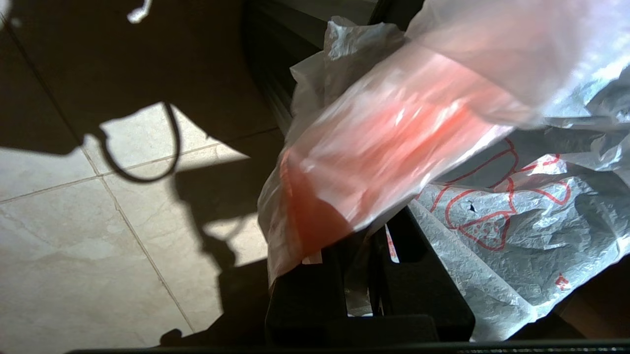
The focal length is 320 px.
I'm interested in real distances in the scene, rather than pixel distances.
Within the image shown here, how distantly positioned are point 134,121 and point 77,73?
5.8cm

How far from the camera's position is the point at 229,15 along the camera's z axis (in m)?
0.297

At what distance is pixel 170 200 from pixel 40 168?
0.120m

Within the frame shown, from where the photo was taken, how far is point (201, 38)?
0.982ft

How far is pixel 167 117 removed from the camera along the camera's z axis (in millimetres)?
321

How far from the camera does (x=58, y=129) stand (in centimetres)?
29.3

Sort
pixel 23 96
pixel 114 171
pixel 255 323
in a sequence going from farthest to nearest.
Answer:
pixel 255 323
pixel 114 171
pixel 23 96

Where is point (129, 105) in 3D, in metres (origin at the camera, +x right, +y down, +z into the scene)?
(-0.176, -0.071, 0.304)

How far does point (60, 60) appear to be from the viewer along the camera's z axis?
0.882ft

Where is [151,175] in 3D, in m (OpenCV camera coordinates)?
(-0.177, -0.005, 0.345)

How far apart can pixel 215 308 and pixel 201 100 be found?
1.070ft

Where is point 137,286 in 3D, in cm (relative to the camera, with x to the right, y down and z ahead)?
(-23.2, 13.8, 41.7)

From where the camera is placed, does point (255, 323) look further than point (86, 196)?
Yes

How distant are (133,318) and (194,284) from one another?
0.316 feet

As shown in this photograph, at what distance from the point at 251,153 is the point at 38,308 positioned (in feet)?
1.035

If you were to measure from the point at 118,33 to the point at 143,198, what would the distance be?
0.169m

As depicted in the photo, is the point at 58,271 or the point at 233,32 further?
the point at 58,271

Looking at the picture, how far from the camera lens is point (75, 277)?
0.377m

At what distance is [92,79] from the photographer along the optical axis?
0.283 meters

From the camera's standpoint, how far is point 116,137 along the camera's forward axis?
0.314m

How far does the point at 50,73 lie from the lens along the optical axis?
271 mm

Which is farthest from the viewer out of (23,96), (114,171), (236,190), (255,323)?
(255,323)

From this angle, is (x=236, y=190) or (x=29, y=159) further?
(x=236, y=190)
